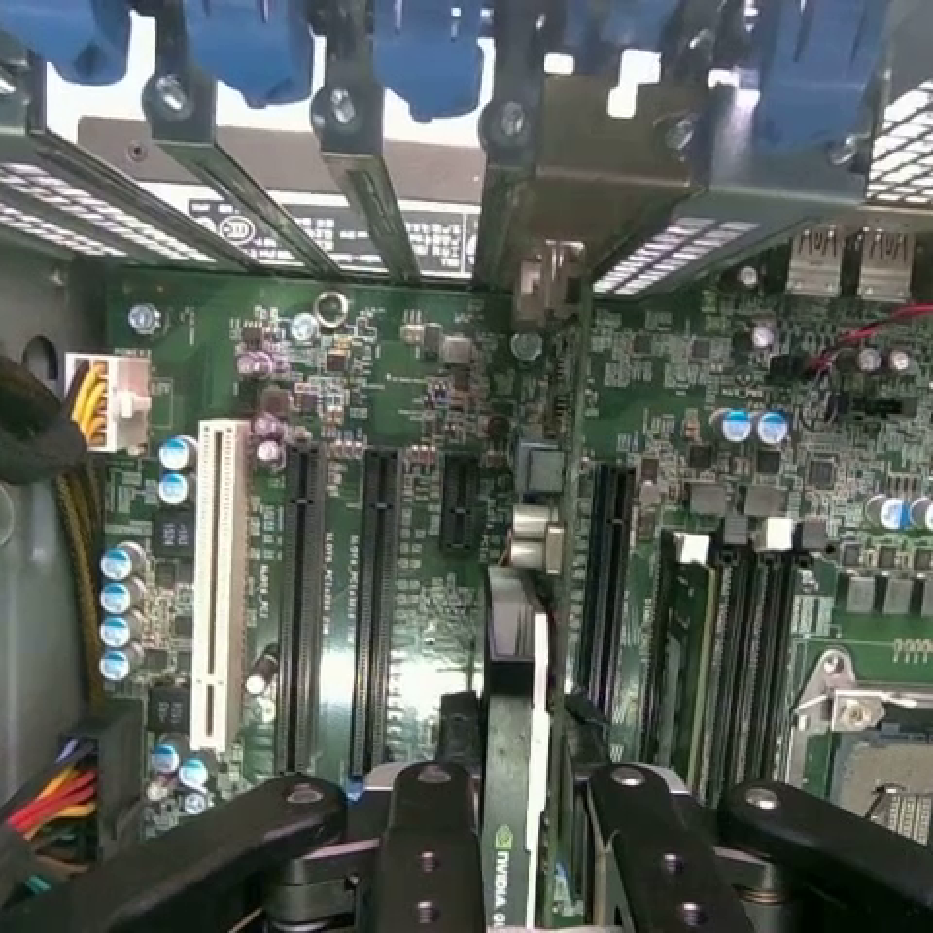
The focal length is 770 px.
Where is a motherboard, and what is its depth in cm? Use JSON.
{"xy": [422, 389], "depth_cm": 20.3}
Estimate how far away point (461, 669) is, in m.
0.210
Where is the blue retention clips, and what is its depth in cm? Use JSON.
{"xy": [422, 49], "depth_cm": 8.1}
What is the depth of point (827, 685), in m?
0.215
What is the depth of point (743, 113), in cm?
9.2
